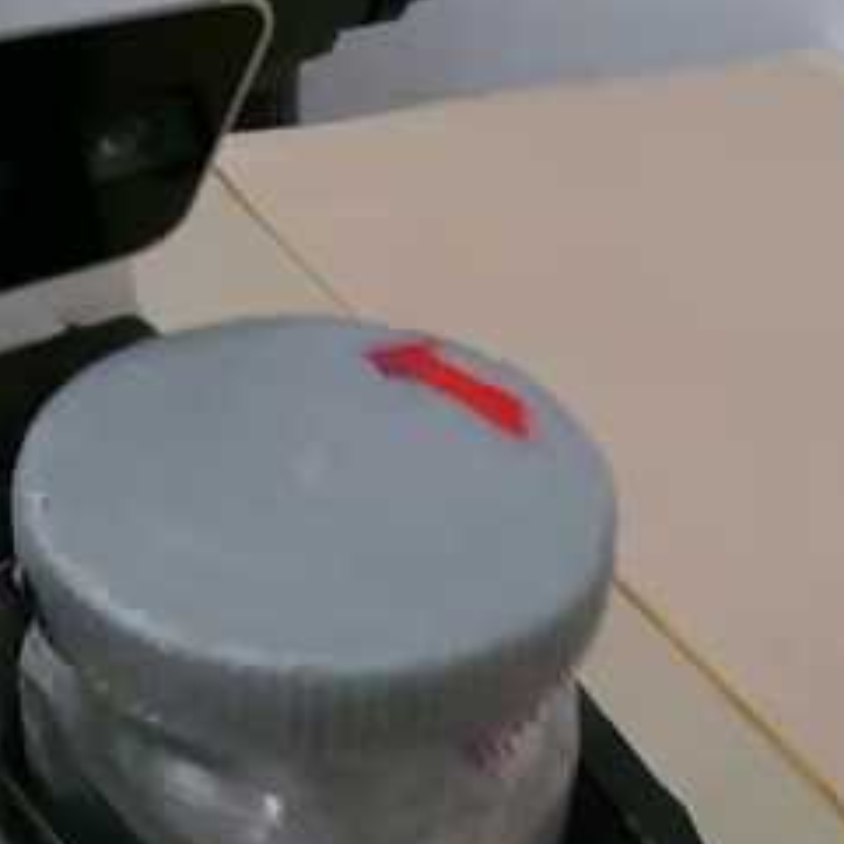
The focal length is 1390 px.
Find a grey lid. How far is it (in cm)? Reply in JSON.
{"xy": [299, 541], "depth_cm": 10.1}
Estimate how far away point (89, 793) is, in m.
0.107
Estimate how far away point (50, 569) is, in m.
0.100
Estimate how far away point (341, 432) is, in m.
0.114
